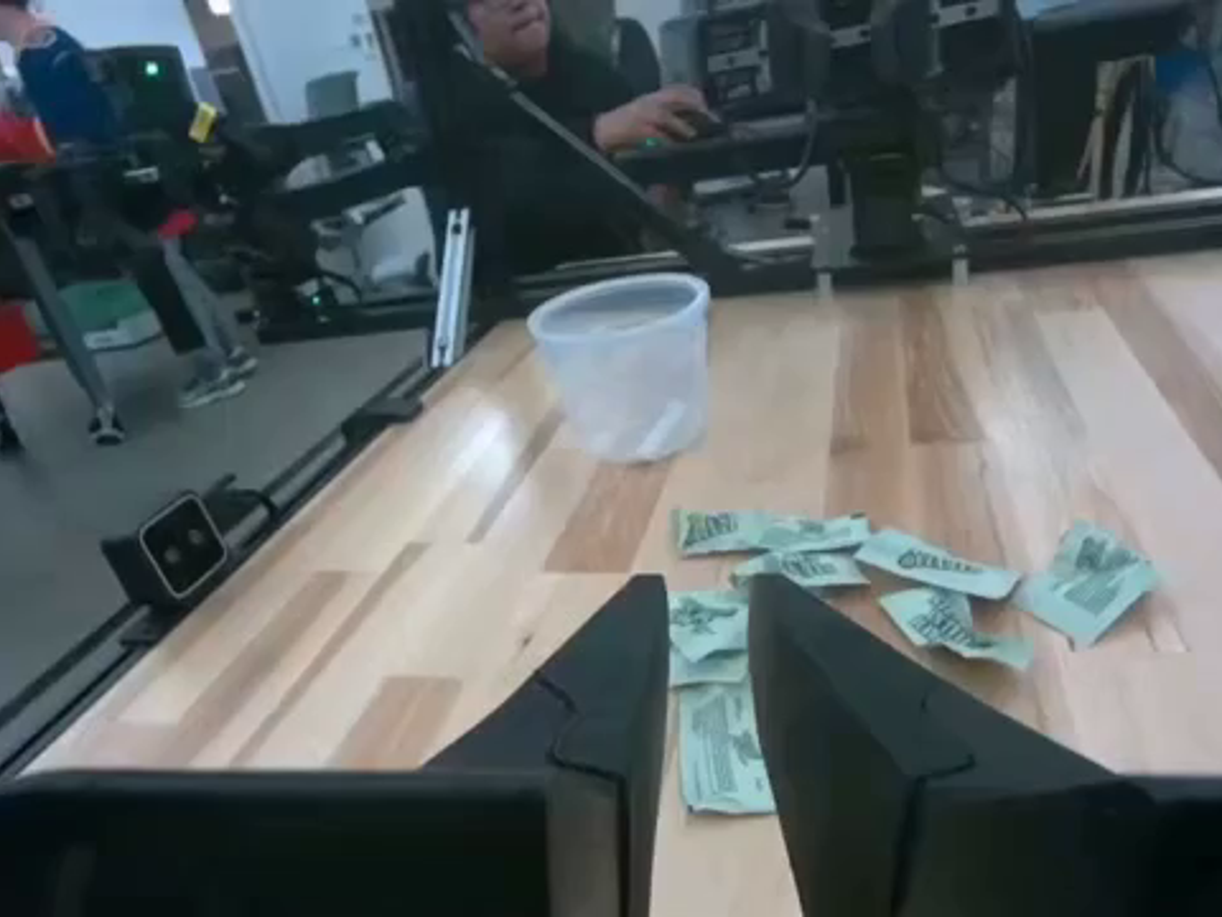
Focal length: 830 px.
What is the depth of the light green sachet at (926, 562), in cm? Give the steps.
Real span ~ 6.0 cm
Opposite edges: (869, 543), (1011, 590)
Apparent span = sqrt((1011 - 869)**2 + (590 - 543)**2) = 150 px
Distance from the camera = focal length * real span / apparent span = 830 * 6.0 / 150 = 33.2 cm
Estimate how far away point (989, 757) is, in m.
0.061
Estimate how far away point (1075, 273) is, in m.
0.630
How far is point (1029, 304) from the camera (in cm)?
59.1
